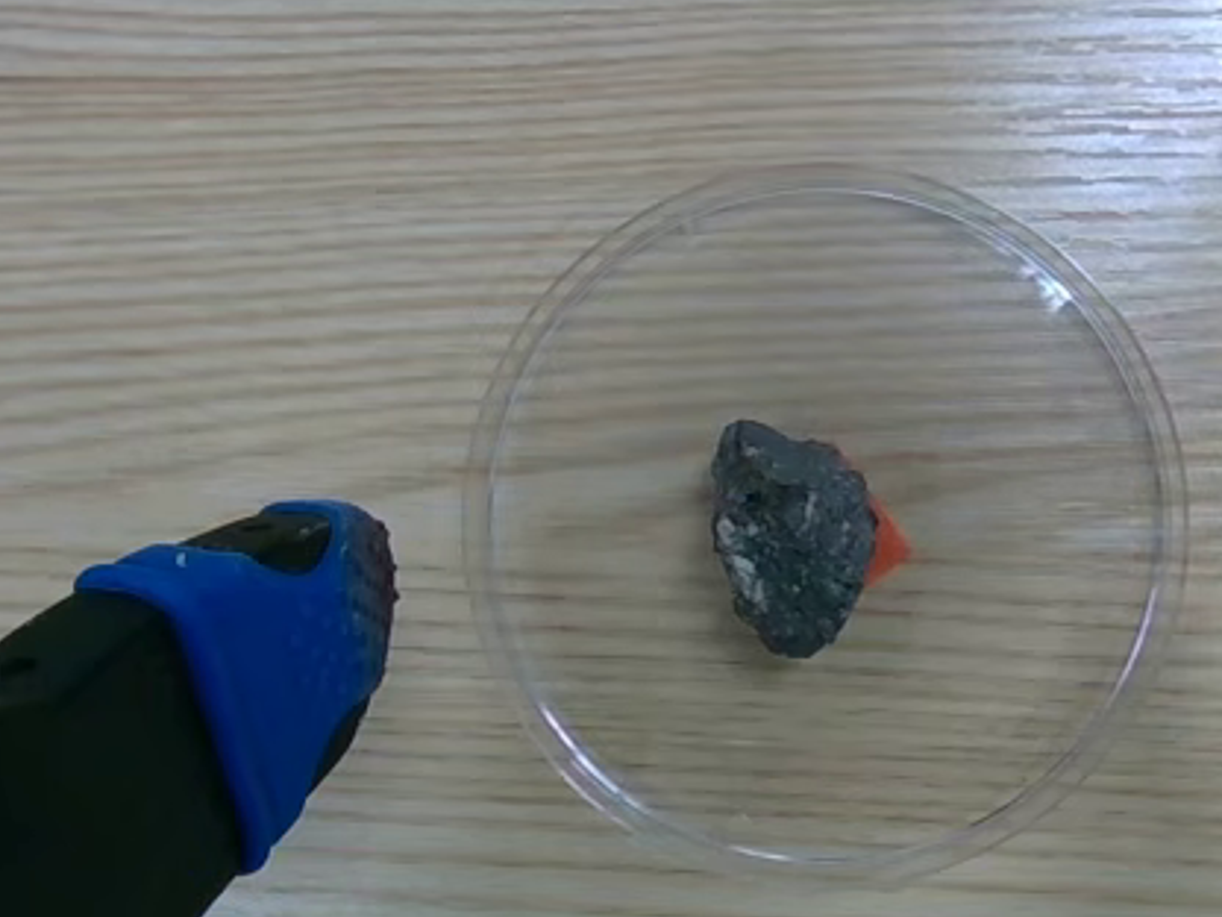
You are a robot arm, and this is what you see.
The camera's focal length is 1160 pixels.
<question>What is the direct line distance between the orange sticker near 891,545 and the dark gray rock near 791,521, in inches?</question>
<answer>0.7</answer>
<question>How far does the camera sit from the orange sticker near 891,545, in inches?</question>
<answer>6.1</answer>
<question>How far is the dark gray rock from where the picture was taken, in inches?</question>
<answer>5.6</answer>
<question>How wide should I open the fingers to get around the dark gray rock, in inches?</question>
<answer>0.8</answer>
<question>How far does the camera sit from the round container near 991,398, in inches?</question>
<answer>6.0</answer>
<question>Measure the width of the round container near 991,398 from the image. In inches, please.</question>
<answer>3.8</answer>
